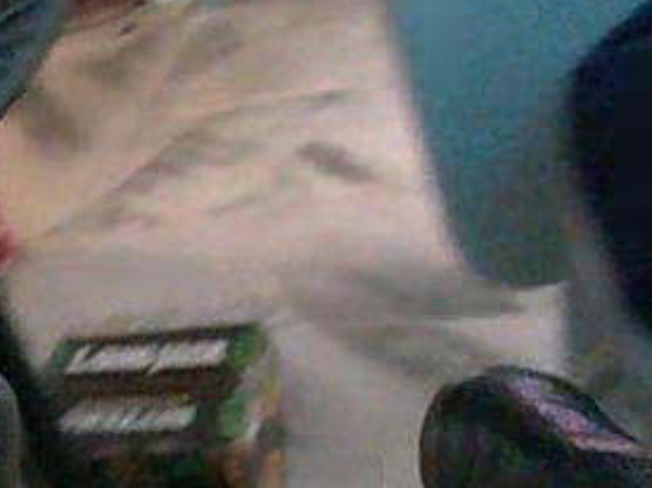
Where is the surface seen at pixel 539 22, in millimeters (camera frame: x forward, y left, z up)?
(440, -88, 92)

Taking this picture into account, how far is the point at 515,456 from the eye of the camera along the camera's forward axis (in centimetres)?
8.6

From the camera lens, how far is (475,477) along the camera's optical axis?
0.094 metres

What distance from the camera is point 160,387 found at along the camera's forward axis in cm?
92.3

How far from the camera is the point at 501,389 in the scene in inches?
3.74

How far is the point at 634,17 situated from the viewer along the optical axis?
0.363 meters

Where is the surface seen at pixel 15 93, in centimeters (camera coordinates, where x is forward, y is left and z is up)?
(49.4, 16.1, 7.9)

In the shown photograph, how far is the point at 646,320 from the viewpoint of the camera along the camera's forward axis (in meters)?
0.278

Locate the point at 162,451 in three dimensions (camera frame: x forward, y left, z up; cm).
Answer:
(85.0, 14.7, -18.8)

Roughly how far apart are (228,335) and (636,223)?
718 mm

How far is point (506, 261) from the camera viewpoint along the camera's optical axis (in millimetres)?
484

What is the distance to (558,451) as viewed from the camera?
81 mm

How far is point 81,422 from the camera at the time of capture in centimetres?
89.3
